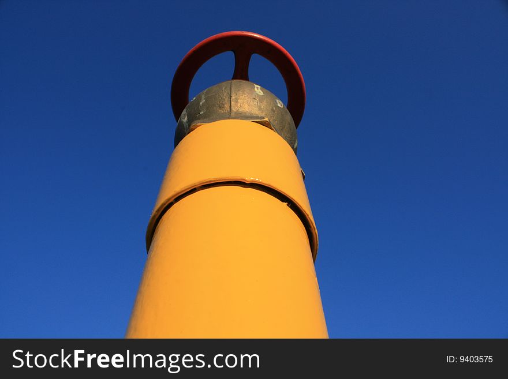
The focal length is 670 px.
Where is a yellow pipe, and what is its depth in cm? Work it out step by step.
Position in the image: (230, 241)
Edges: (221, 336), (243, 122)
Apparent span = sqrt((243 - 221)^2 + (336 - 122)^2) = 215 px
Actual span ≈ 12.9 cm
Distance from the camera = focal length * actual span / apparent span = 670 * 12.9 / 215 = 40.2 cm
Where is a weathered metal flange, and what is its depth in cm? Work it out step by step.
Position in the image: (238, 109)
Edges: (186, 107), (290, 113)
Apparent span = sqrt((290 - 186)^2 + (113 - 107)^2) = 104 px
Actual span ≈ 8.5 cm
Distance from the camera = focal length * actual span / apparent span = 670 * 8.5 / 104 = 54.8 cm
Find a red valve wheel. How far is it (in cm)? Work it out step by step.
Position in the image: (241, 67)
Edges: (180, 64), (300, 72)
Apparent span = sqrt((300 - 180)^2 + (72 - 64)^2) = 120 px
Actual span ≈ 11.4 cm
Distance from the camera = focal length * actual span / apparent span = 670 * 11.4 / 120 = 63.6 cm
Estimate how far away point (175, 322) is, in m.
0.365
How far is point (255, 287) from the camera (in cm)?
37.7
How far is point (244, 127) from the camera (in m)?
0.483
